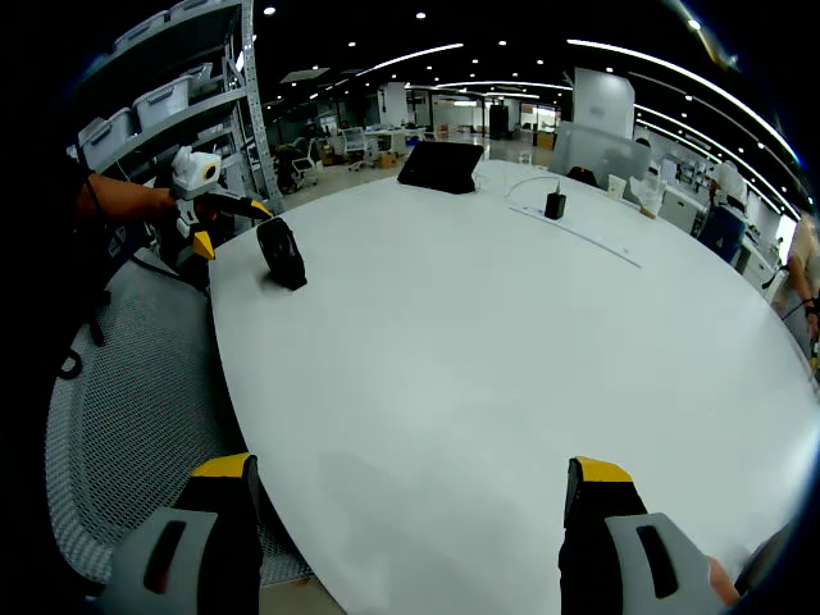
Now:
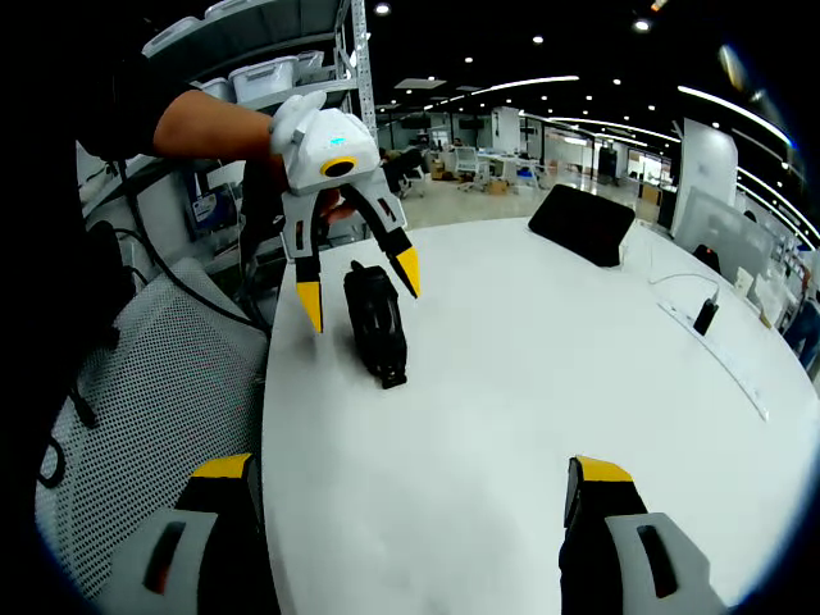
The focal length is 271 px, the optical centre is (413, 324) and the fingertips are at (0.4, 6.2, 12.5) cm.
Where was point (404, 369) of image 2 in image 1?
[304, 276]
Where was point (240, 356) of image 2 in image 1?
[193, 310]
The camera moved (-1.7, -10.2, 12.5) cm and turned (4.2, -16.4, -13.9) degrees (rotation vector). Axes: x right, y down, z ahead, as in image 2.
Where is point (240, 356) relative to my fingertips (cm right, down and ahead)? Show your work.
In image 1: (193, 310)
Lens distortion: too large to triangulate
Depth by eye ≈ 27.3 cm
Right of the camera ≈ -20.5 cm
Down from the camera ≈ 3.8 cm
From the fingertips = (right, down, depth) - fingertips = (-20.5, 3.8, 27.3) - (0.4, 6.2, 12.5) = (-20.9, -2.4, 14.8) cm
Between the fingers? no
